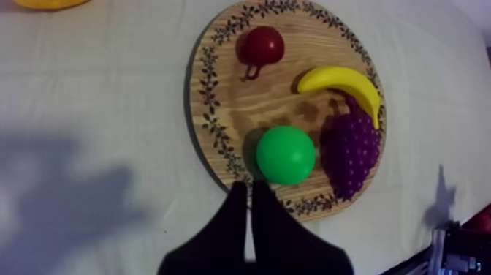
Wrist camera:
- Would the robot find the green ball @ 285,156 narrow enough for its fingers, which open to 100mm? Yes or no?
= yes
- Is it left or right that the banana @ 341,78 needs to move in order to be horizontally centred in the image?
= left
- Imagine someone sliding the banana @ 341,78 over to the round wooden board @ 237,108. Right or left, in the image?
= left
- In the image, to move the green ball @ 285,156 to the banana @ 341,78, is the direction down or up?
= up
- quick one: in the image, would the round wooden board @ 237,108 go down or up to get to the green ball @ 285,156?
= down
